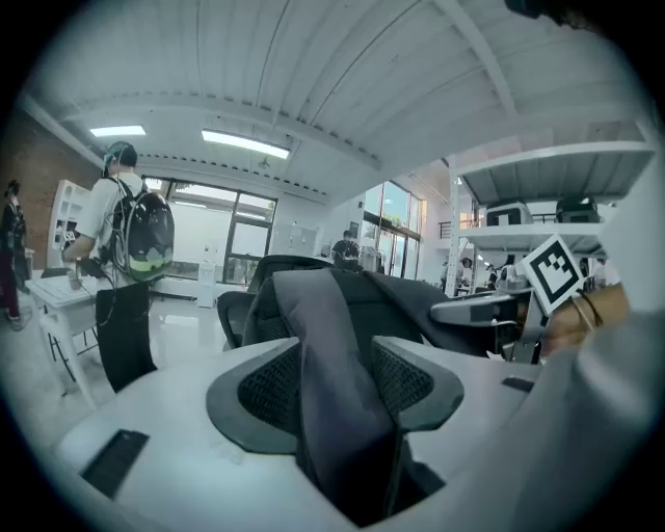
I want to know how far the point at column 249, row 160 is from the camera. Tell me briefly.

Close to 2.60 metres.

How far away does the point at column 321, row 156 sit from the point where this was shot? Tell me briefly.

That's 2.41 metres.

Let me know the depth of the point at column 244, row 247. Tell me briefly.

That's 3.50 metres.

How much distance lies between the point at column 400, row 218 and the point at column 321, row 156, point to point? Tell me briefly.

Straight line: 4.50 metres.

